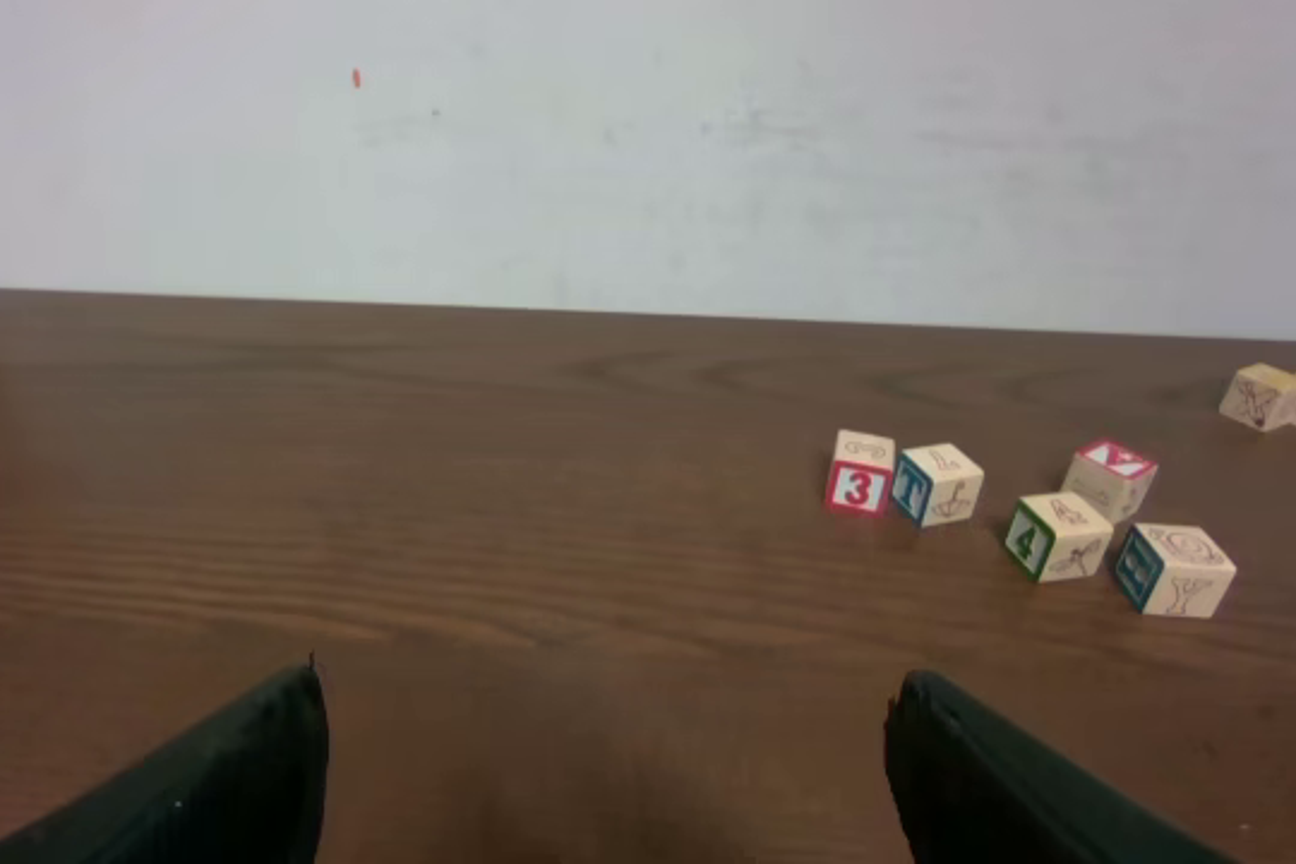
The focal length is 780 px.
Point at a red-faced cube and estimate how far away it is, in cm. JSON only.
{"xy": [1110, 471], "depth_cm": 37.9}
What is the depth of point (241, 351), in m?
0.53
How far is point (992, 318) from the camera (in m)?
0.59
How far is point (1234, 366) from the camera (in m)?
0.55
